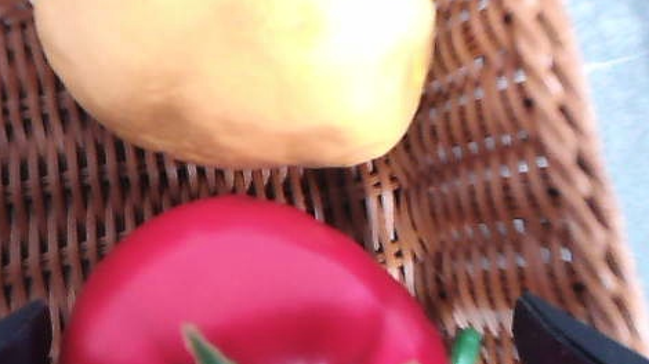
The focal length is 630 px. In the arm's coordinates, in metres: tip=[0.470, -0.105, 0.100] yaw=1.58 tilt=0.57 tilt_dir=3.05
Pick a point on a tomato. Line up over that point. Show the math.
Tomato: at (254, 350)
Going straight down, the gripper lands at: (290, 315)
Offset right in the image: about -0.007 m
Offset up in the image: about -0.006 m
Image right, in the arm's axes = (cos(yaw), sin(yaw)) = (cos(1.58), sin(1.58)) = (-0.009, 1.000)
Image up, in the arm's axes = (-sin(yaw), cos(yaw)) = (-1.000, -0.009)
Move = offset right * image right + offset up * image up = -0.007 * (-0.009, 1.000) + (-0.006) * (-1.000, -0.009) = (0.006, -0.007) m
New position = tip + move = (0.470, -0.105) + (0.006, -0.007) = (0.476, -0.112) m
Distance to move = sqrt(0.006^2 + (-0.007)^2) = 0.009 m
Lined up to begin with (within 0.02 m)? 0.009 < 0.02, so yes
